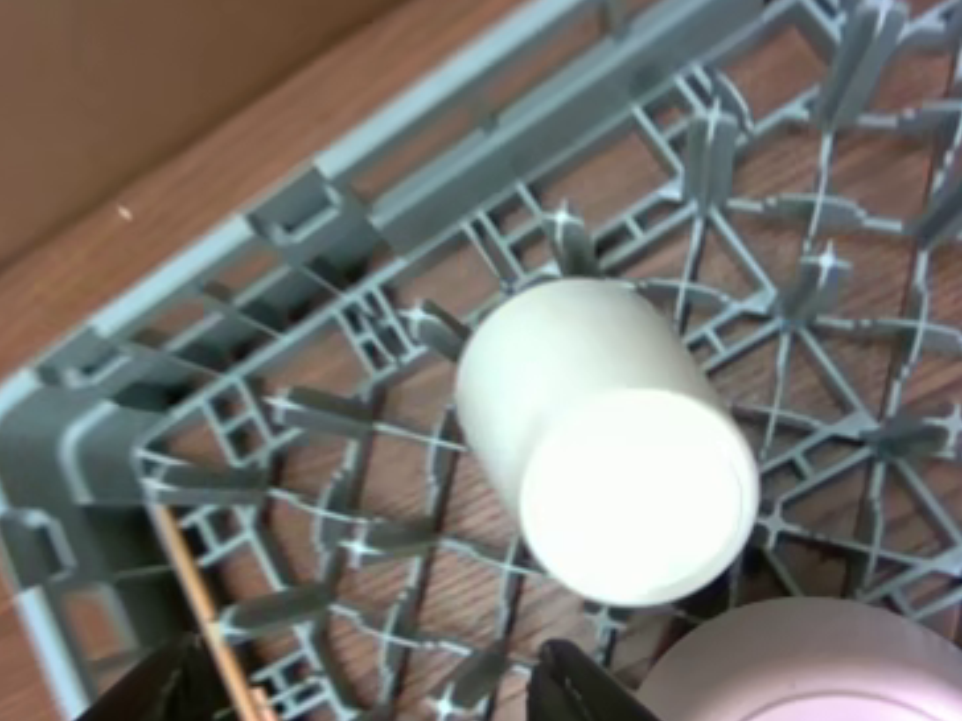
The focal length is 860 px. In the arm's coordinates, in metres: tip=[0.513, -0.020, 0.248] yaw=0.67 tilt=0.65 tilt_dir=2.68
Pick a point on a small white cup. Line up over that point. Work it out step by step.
Small white cup: at (603, 439)
Spot straight below the gripper: (564, 553)
Offset right in the image ≈ 0.022 m
Offset up in the image ≈ 0.034 m
Image right, in the arm's axes = (cos(yaw), sin(yaw)) = (cos(0.67), sin(0.67)) = (0.784, 0.621)
Image up, in the arm's axes = (-sin(yaw), cos(yaw)) = (-0.621, 0.784)
Move = offset right × image right + offset up × image up = 0.022 × (0.784, 0.621) + 0.034 × (-0.621, 0.784) = (-0.004, 0.040) m
New position = tip + move = (0.513, -0.020) + (-0.004, 0.040) = (0.509, 0.020) m
Length of the move = √((-0.004)² + 0.040²) = 0.040 m
Lined up before the move (within 0.02 m)? 0.040 ≥ 0.02, so no
